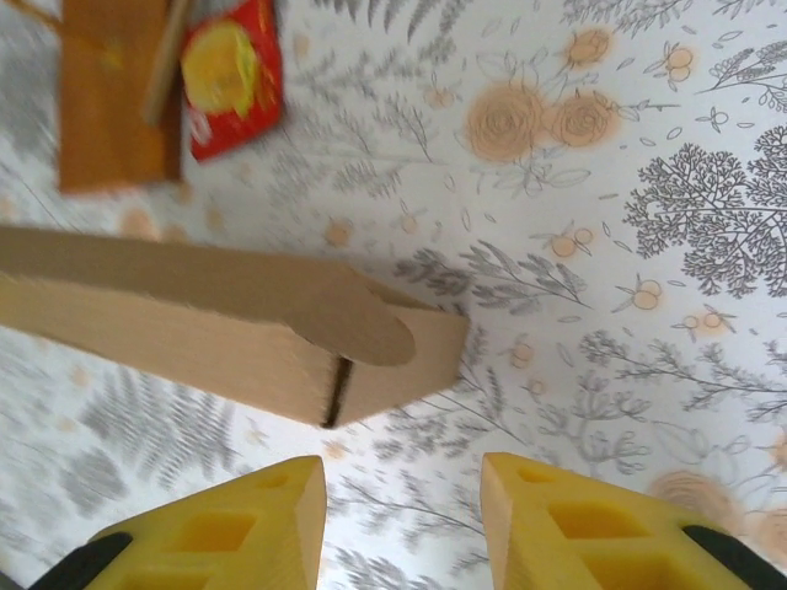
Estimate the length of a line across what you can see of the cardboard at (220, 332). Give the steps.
True size ≈ 4.6 cm
Endpoints: (206, 390), (240, 253)
Size in pixels = sqrt((240 - 206)^2 + (390 - 253)^2) = 141 px
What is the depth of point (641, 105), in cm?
24.2
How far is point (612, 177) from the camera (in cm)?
24.6
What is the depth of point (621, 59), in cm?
24.7
